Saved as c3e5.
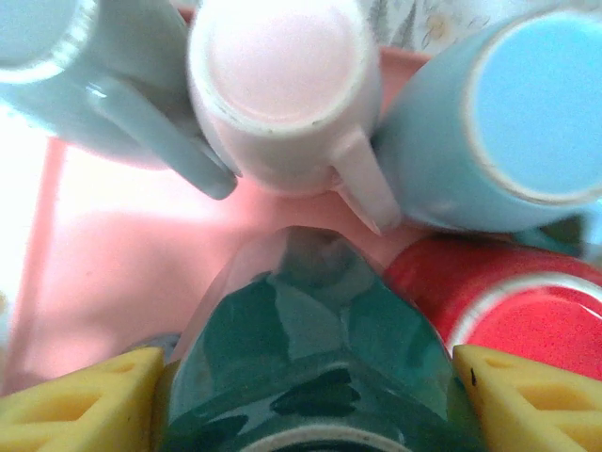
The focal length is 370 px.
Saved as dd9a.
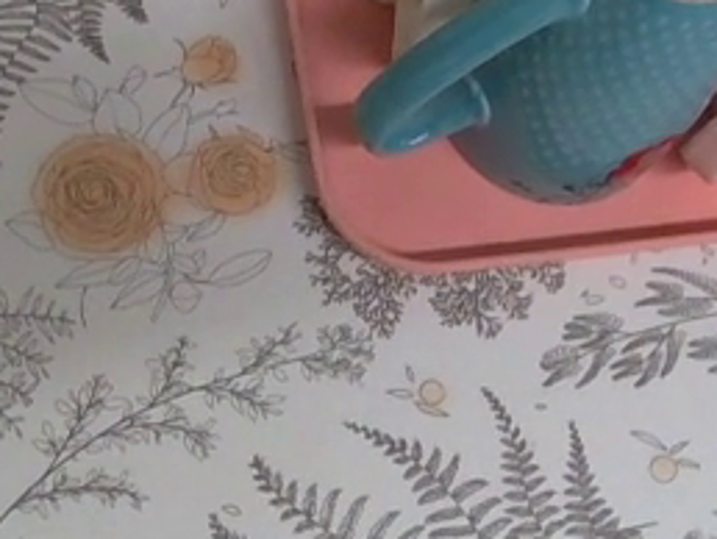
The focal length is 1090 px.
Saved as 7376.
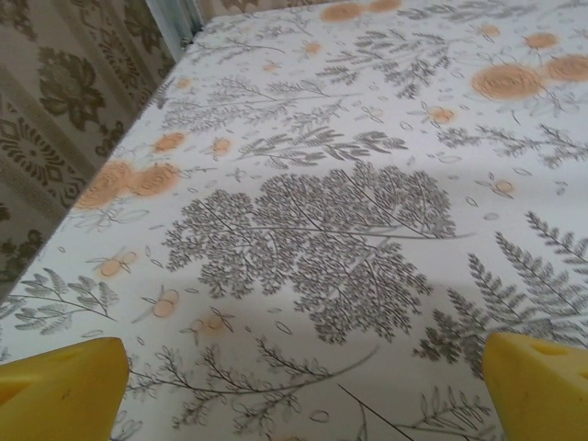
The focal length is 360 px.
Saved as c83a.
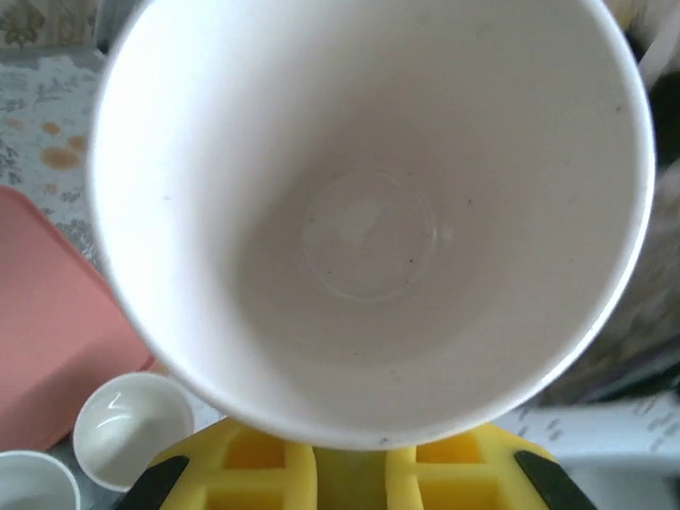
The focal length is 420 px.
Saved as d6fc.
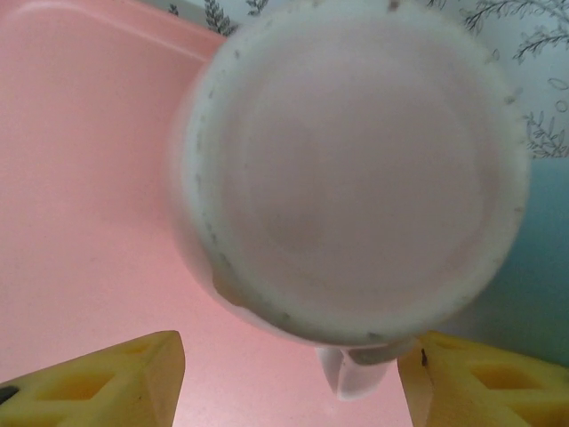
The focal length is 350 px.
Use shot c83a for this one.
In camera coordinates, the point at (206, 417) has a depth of 42.9cm.
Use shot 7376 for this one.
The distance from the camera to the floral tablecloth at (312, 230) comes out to 18.9cm.
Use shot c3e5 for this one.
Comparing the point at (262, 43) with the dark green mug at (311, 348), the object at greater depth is the point at (262, 43).
